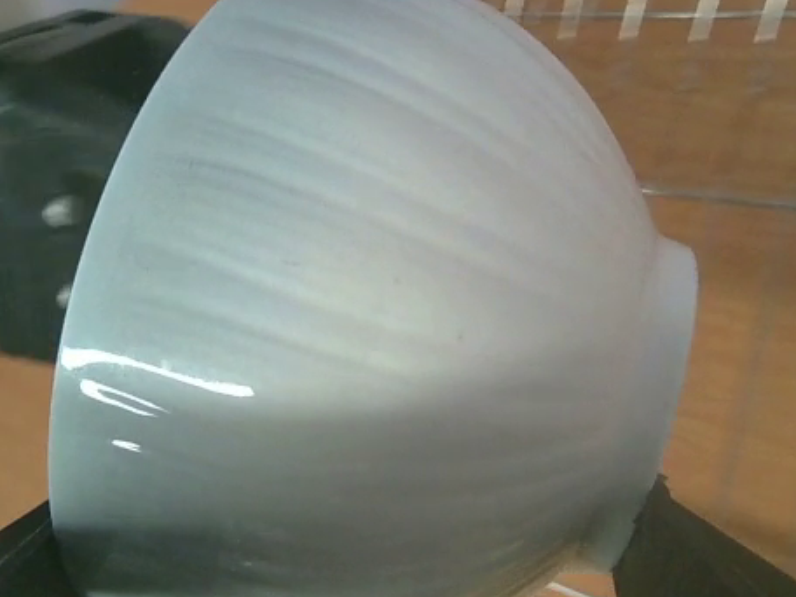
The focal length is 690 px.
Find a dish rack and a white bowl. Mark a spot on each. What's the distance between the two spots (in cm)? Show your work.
Dish rack: at (730, 14), depth ≈ 38.1 cm
White bowl: at (381, 316), depth ≈ 7.1 cm
Difference in the image plane ≈ 26.2 cm
Depth difference = 38.1 - 7.1 = 31.0 cm
Distance = √(difference in the image plane² + depth difference²) = √(26.2² + 31.0²) = 40.6 cm
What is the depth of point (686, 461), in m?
0.31
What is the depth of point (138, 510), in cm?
7.3
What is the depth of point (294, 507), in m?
0.07
